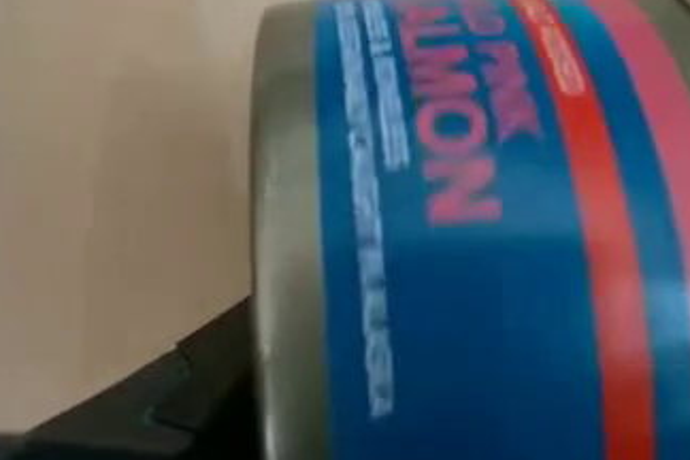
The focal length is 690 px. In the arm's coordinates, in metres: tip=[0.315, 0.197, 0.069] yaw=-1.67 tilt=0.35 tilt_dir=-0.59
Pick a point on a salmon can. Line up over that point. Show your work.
Salmon can: pixel (539, 265)
Going straight down, the gripper lands at: (475, 287)
Error right in the image ≈ -0.008 m (as if seen from straight overhead; perspective puts the point's pixel right of the landing spot)
Error up in the image ≈ 0.013 m
Image right, in the arm's axes = (cos(yaw), sin(yaw)) = (cos(-1.67), sin(-1.67)) = (-0.099, -0.995)
Image up, in the arm's axes = (-sin(yaw), cos(yaw)) = (0.995, -0.099)
Move = error right × image right + error up × image up = -0.008 × (-0.099, -0.995) + 0.013 × (0.995, -0.099) = (0.014, 0.007) m
Target = tip + move = (0.315, 0.197) + (0.014, 0.007) = (0.329, 0.204) m
Length of the move = √(0.014² + 0.007²) = 0.016 m
Lined up before the move (within 0.02 m)? 0.016 < 0.02, so yes
